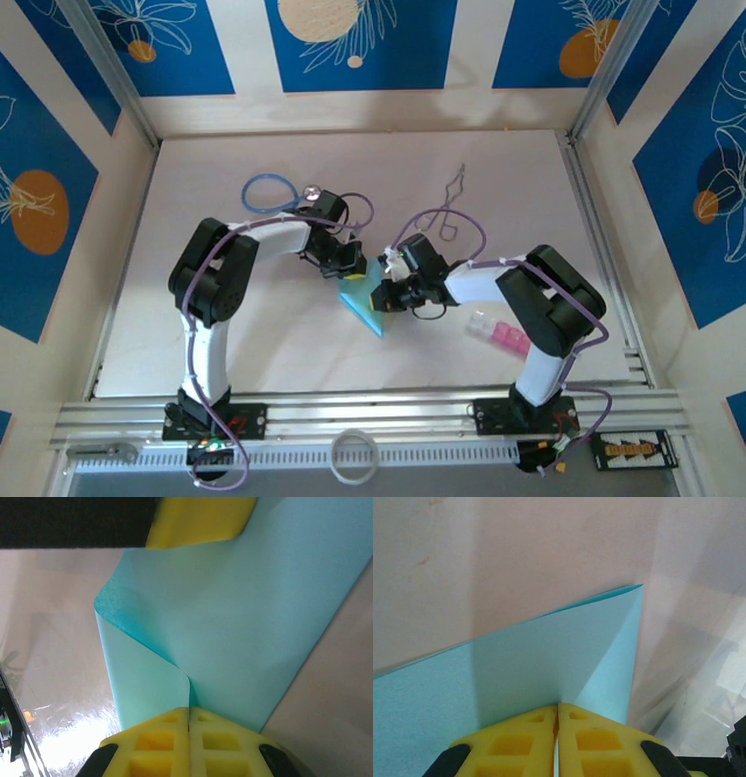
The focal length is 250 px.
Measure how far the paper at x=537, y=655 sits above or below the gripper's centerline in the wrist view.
2.9 cm up
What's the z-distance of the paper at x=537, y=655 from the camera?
7.7 cm
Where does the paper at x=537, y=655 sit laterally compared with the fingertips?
0.5 cm left
